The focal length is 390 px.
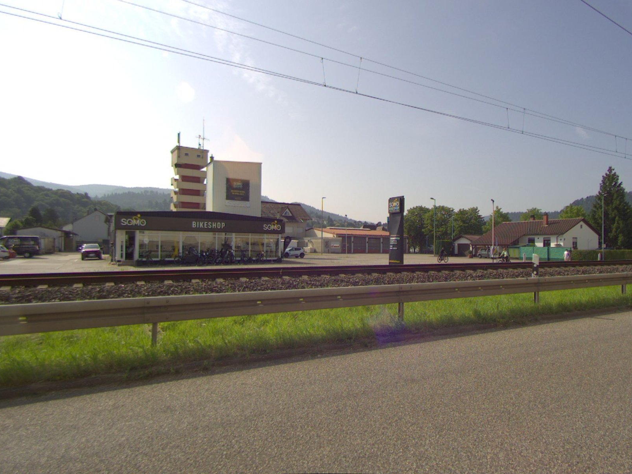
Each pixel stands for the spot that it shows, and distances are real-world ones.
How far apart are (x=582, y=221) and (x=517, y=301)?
193 feet

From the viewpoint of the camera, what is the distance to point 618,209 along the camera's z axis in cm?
5847

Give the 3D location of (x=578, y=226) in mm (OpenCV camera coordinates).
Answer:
(37880, -1514, 54848)

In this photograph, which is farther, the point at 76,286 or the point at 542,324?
the point at 76,286

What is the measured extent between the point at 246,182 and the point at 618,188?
58.1m

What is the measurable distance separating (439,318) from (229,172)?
5851 cm

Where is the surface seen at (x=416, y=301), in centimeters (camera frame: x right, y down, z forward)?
(220, 136, 848)

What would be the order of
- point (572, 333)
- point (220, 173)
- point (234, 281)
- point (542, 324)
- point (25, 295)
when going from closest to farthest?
point (572, 333), point (542, 324), point (25, 295), point (234, 281), point (220, 173)

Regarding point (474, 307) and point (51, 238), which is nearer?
point (474, 307)

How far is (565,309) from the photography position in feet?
27.0

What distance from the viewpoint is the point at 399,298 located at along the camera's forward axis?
668 centimetres

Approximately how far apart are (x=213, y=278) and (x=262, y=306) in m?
4.89

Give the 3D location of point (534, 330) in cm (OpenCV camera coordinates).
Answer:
(381, 157, 665)

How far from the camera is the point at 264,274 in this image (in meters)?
11.0

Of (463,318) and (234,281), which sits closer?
(463,318)

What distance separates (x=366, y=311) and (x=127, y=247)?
33.8 m

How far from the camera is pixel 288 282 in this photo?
10.3m

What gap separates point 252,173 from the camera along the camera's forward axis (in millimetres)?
63602

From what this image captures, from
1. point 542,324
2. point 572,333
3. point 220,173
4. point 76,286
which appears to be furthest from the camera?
point 220,173

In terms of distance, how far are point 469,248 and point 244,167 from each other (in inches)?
1508

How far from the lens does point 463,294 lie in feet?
24.4

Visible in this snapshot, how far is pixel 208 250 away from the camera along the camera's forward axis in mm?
33901

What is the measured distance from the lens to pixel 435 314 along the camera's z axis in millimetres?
7021
